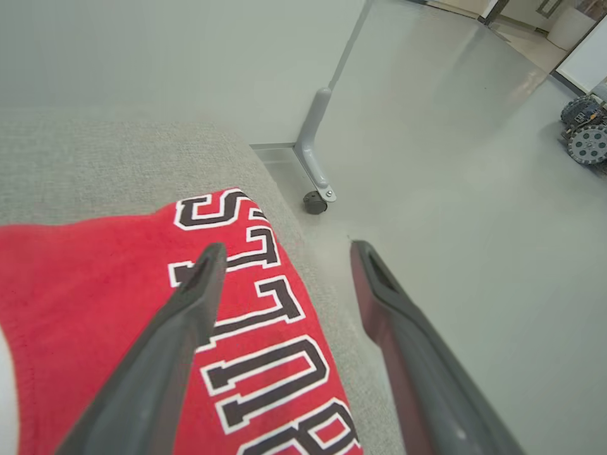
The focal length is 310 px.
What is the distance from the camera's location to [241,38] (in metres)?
0.574

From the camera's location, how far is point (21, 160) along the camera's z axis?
21.4cm

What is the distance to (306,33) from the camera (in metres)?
0.634

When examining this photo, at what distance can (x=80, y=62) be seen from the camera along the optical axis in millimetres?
453

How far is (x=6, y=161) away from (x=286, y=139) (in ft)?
2.255

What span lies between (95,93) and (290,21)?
1.259 feet

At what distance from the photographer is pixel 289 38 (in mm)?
624

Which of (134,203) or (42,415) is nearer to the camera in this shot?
(42,415)

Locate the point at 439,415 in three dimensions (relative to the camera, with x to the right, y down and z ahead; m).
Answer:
(0.025, 0.034, 0.058)

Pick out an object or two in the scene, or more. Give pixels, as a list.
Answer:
- floor (473, 190)
- caster leg (315, 157)

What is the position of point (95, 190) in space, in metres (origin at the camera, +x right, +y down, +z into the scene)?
(-0.158, -0.028, 0.223)

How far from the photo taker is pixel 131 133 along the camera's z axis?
28.0 centimetres

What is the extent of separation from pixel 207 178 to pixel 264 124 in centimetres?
53.5

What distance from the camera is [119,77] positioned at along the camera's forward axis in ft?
1.670

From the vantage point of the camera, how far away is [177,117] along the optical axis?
0.328 meters

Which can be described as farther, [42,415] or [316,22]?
[316,22]

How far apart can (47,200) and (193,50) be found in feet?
1.492

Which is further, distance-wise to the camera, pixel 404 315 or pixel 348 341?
pixel 348 341
